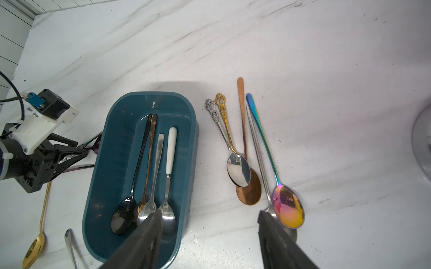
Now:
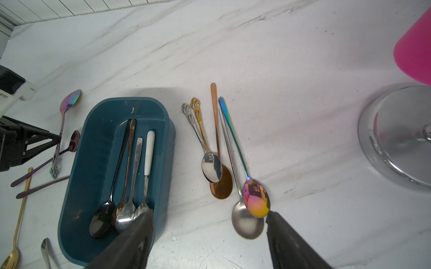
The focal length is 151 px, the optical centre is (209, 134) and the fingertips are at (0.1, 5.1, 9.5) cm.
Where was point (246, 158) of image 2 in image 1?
[276, 162]
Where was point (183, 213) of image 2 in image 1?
[206, 215]
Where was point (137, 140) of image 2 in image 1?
[159, 136]
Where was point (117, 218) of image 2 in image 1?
[139, 216]
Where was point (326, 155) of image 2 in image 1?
[371, 164]
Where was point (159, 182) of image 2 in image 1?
[185, 183]
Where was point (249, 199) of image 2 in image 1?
[280, 208]
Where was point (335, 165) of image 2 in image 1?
[381, 175]
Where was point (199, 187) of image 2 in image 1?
[224, 189]
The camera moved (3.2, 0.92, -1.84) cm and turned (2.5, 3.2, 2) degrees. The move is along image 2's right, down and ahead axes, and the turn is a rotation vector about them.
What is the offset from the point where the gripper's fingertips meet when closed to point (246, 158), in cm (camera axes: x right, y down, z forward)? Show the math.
Same point in image 1: (276, 162)
Lens distortion: small
With the camera's turn undone = (276, 162) rotated by (-2.5, -3.2, -2) degrees = (268, 166)
Disparity in x = 268 - 246 = 22 px
Pixels from centre = 268 - 209 = 59 px
Depth = (focal length * move right - pixels from centre * move ahead) / disparity = (151 * 3.2 - 59 * (-1.84)) / 22 = (483.2 - (-108.56)) / 22 = 591.76 / 22 = 26.9 cm
Right of the camera: about 6.5 cm
Down from the camera: about 4.0 cm
From the fingertips = (right, down, depth) - fingertips = (6.5, 4.0, 26.9) - (0.1, 5.1, 9.5) = (6.4, -1.1, 17.4) cm
Between the fingers? no
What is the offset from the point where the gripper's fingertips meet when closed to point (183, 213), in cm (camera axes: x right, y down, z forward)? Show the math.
Same point in image 1: (206, 215)
Lens distortion: small
With the camera's turn undone = (206, 215) rotated by (-2.5, -3.2, -2) degrees = (200, 224)
Disparity in x = 200 - 183 = 17 px
Pixels from centre = 200 - 209 = -9 px
Depth = (focal length * move right - pixels from centre * move ahead) / disparity = (151 * 3.2 - (-9) * (-1.84)) / 17 = (483.2 - 16.56) / 17 = 466.64 / 17 = 27.4 cm
Right of the camera: about -4.8 cm
Down from the camera: about 13.4 cm
From the fingertips = (right, down, depth) - fingertips = (-4.8, 13.4, 27.4) - (0.1, 5.1, 9.5) = (-4.9, 8.3, 17.9) cm
Between the fingers? no
